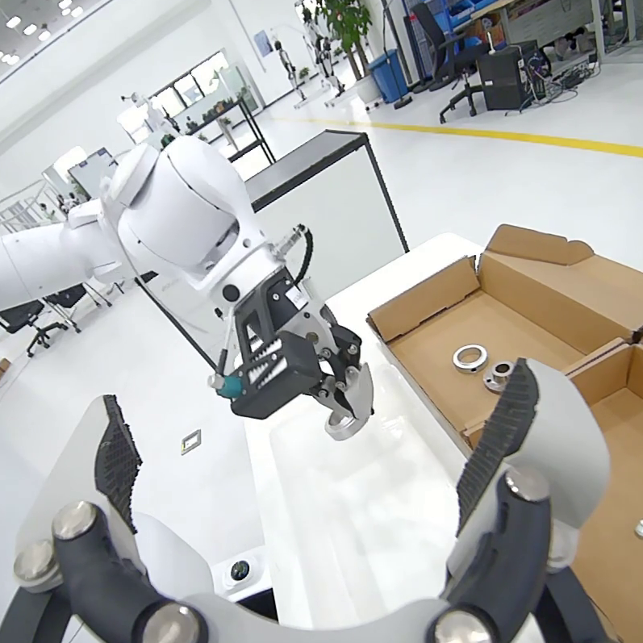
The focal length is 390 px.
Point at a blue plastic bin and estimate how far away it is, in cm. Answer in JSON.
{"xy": [389, 70], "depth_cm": 429.1}
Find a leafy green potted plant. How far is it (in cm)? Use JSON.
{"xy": [342, 2], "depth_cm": 423.1}
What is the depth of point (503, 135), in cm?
280.0
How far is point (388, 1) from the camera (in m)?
4.055
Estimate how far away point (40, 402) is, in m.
3.227
